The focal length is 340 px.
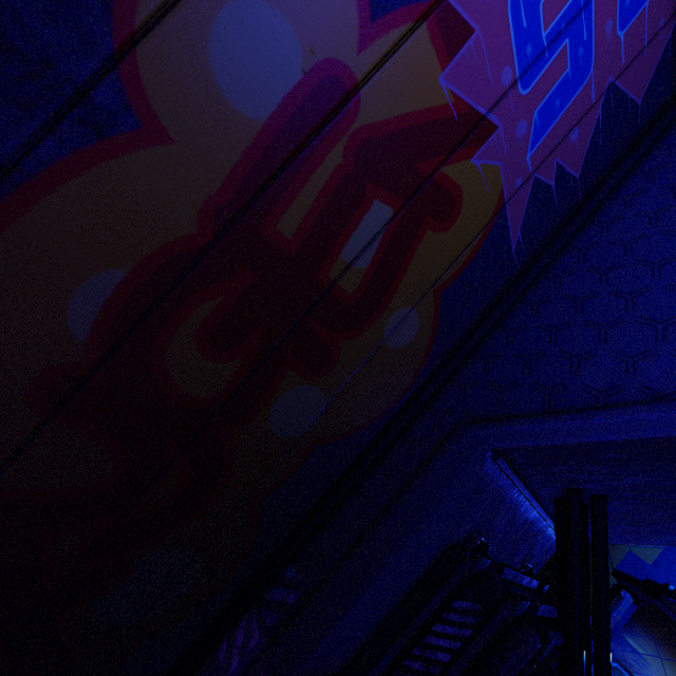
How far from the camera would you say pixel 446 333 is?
371 cm

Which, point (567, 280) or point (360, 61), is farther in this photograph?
point (567, 280)

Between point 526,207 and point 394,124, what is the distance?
192 centimetres

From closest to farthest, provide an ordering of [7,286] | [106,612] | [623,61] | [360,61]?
[7,286] → [360,61] → [106,612] → [623,61]

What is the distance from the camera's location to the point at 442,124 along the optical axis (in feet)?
8.62

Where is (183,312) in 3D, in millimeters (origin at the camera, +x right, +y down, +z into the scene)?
(-1017, -170, 2221)

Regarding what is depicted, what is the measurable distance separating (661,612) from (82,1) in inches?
677

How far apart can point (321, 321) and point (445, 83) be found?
200 cm

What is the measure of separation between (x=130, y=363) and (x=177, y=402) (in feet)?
1.47

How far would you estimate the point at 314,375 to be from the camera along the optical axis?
3.00m

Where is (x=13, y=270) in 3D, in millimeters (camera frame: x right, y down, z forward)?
(-1653, -341, 1721)

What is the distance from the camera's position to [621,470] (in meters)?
3.12

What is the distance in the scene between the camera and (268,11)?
1815mm

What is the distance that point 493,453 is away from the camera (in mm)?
3145

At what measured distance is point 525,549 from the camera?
529 centimetres

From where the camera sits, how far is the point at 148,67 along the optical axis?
1668 millimetres

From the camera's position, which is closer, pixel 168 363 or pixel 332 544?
pixel 168 363

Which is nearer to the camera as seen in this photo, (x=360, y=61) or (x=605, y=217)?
(x=360, y=61)

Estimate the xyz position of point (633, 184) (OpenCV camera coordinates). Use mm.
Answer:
(3376, -1757, 3865)

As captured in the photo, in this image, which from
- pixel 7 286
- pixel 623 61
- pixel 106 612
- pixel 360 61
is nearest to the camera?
pixel 7 286

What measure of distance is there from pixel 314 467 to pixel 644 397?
2.97 meters

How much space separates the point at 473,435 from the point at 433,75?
299 centimetres

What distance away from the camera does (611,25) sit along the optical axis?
3.10 m
